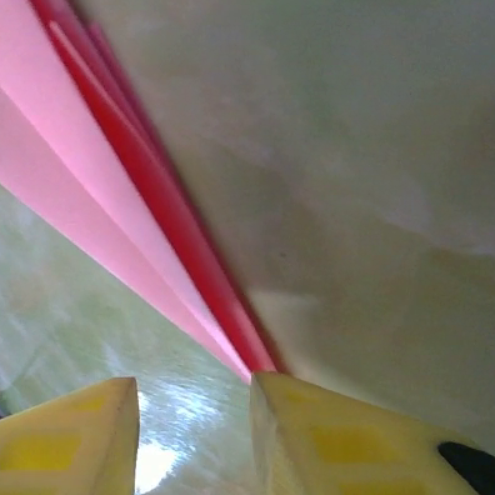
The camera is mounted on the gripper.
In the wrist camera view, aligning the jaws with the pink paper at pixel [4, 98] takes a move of five centimetres left and four centimetres up.
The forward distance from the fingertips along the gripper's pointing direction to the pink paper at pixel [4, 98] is six centimetres.
